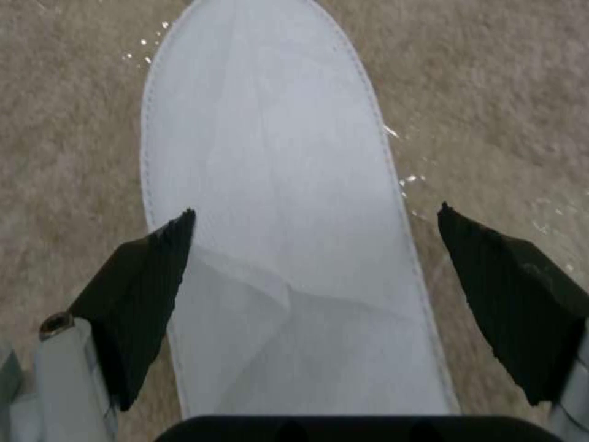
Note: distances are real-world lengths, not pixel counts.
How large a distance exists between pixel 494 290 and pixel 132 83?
0.594ft

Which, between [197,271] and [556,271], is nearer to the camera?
[556,271]

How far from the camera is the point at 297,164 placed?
5.35 inches

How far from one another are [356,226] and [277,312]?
4.3 cm

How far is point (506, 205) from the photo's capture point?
13.1 centimetres

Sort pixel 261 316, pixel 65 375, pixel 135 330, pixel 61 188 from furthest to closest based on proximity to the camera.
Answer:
1. pixel 61 188
2. pixel 261 316
3. pixel 135 330
4. pixel 65 375

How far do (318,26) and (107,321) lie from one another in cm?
14.5

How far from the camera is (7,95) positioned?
162 mm

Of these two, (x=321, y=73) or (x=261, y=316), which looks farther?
(x=321, y=73)

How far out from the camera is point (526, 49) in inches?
6.12

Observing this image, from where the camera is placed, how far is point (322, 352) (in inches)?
4.47

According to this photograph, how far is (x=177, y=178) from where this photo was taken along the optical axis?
138 millimetres

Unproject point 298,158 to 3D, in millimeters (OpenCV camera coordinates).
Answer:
(1, -22, 137)

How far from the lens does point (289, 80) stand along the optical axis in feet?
0.491

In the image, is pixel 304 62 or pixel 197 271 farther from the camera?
pixel 304 62

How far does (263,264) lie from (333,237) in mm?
30

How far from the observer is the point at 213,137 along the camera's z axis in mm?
142

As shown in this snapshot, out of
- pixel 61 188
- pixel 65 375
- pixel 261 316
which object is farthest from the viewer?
pixel 61 188

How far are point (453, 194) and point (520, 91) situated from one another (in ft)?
0.194

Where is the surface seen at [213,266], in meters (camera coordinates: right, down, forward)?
(-0.035, 0.014, 0.126)

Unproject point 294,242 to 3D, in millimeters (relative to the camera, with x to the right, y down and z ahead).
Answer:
(0, 6, 126)

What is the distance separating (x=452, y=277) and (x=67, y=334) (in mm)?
128

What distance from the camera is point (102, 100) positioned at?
0.160 m
